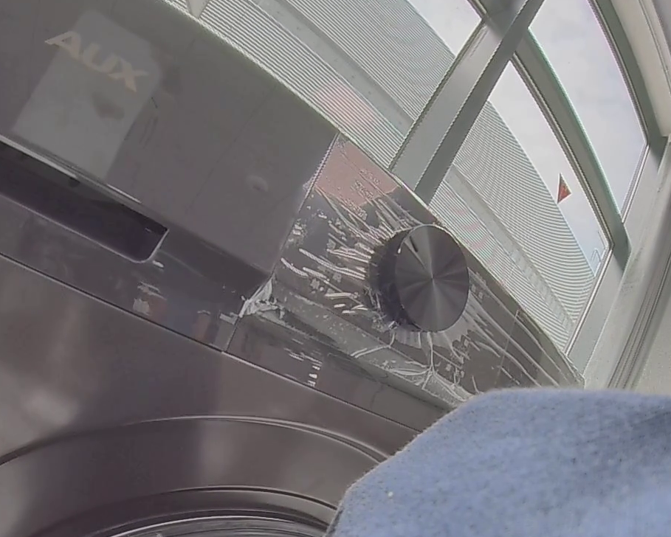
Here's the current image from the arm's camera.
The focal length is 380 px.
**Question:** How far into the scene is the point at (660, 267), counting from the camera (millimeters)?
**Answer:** 1804

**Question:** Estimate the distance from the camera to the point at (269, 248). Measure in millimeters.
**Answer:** 167

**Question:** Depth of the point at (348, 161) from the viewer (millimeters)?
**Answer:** 195

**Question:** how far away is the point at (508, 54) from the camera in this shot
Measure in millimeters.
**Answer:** 1144

